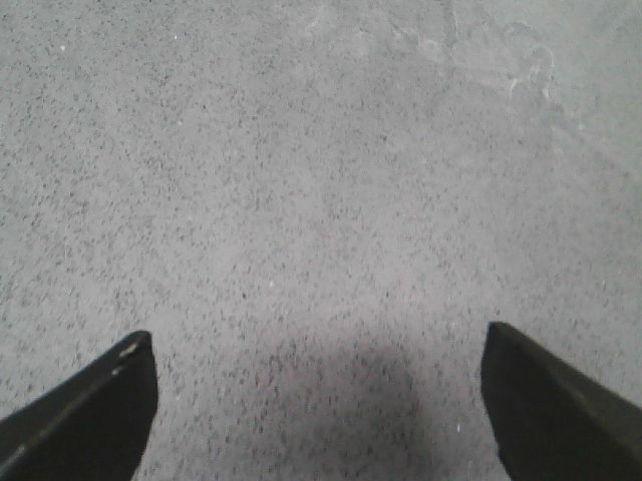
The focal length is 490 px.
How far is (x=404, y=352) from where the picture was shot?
31.2 centimetres

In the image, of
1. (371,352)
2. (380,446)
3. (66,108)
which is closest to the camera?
(380,446)

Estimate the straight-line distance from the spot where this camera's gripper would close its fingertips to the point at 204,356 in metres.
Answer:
0.189

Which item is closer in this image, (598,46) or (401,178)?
(401,178)

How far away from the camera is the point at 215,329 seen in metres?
0.296

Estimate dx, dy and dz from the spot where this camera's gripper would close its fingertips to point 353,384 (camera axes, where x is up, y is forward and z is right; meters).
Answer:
(-0.061, 0.179, 0.018)

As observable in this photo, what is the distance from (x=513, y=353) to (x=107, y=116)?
1.110 ft

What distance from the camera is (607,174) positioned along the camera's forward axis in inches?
16.79

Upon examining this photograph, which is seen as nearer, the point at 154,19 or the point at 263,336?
the point at 263,336

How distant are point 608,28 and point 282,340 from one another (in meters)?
0.503

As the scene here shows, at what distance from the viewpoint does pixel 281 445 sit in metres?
0.272

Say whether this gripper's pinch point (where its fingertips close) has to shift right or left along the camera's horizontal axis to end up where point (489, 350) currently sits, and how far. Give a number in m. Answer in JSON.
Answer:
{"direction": "right", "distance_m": 0.035}

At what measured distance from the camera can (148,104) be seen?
371mm

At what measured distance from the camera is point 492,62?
0.473 meters

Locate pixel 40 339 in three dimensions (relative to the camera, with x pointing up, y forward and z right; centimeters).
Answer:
(-6.1, 27.5, -15.3)

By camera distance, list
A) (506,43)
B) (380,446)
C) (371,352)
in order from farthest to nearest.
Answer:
(506,43) → (371,352) → (380,446)

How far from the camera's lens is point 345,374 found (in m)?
0.298

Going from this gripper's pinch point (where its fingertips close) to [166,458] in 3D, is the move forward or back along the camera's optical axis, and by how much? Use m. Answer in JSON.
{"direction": "forward", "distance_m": 0.142}

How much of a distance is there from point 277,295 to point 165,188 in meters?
0.107

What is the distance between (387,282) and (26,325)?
21.8 cm

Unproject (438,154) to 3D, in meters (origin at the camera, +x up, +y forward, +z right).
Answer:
(0.060, 0.401, 0.098)

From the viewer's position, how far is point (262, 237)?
0.333m

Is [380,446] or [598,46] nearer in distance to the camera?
[380,446]

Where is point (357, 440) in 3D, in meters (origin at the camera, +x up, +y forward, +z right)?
(-0.120, 0.281, 0.023)

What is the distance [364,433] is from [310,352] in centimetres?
5.5

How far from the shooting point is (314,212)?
1.150 ft

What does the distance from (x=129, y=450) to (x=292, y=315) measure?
0.213 meters
